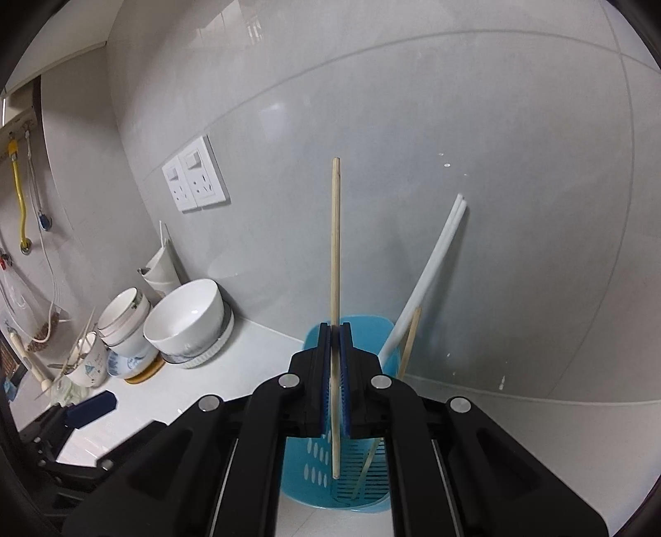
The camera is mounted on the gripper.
- the spot at 146,326 camera distance: 380mm
- deeper of the spot at 204,129 and the thin wooden chopstick near 336,247: The spot at 204,129
- the thin wooden chopstick near 336,247 / the spot at 133,319 distance: 483mm
- the spot at 296,131 z-depth: 180mm
- the spot at 252,127 camera range: 199mm
- closer one (the spot at 133,319, the spot at 336,338): The spot at 336,338
- the spot at 337,324 depth from viewpoint: 123mm
